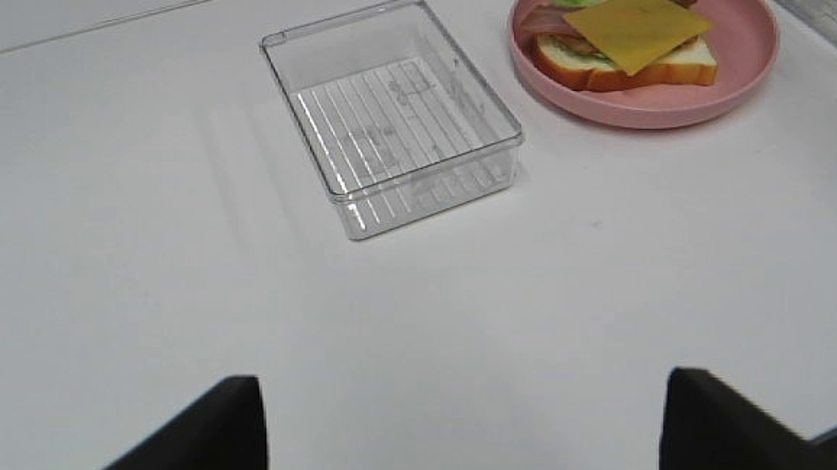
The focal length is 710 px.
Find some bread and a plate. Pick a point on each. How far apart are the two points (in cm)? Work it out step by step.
Bread: pixel (690, 64), depth ≈ 54.5 cm
Plate: pixel (742, 38), depth ≈ 57.8 cm
Difference in the image plane ≈ 5.9 cm
Depth difference = 57.8 - 54.5 = 3.3 cm
Distance = √(difference in the image plane² + depth difference²) = √(5.9² + 3.3²) = 6.8 cm
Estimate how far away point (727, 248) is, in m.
0.457
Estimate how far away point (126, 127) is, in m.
0.554
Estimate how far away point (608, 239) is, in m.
0.466
